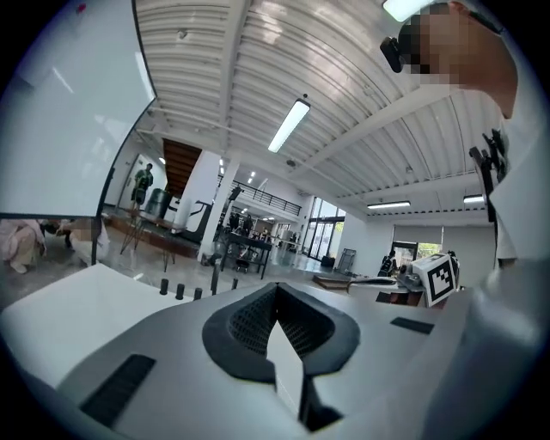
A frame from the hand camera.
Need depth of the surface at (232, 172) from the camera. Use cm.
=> 306.2 cm
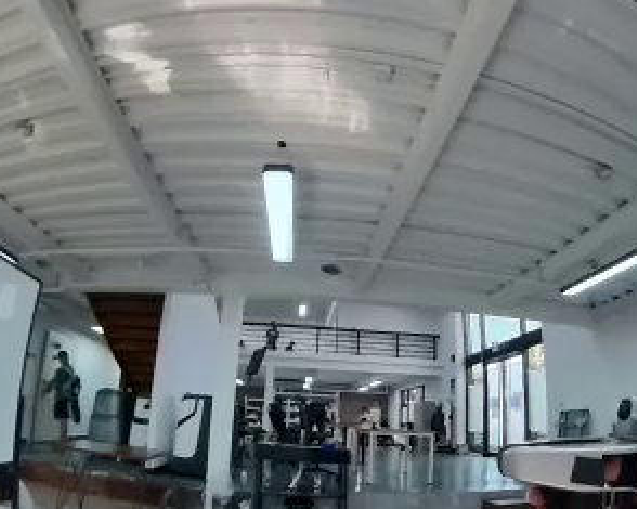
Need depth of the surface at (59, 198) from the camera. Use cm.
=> 266.2 cm
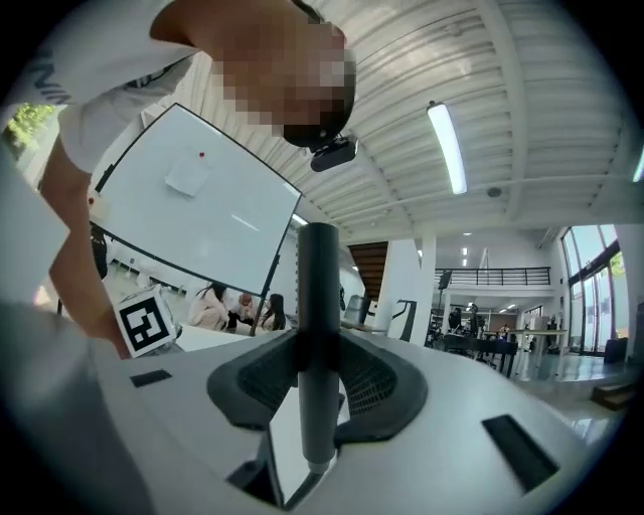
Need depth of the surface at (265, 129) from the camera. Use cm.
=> 181.2 cm
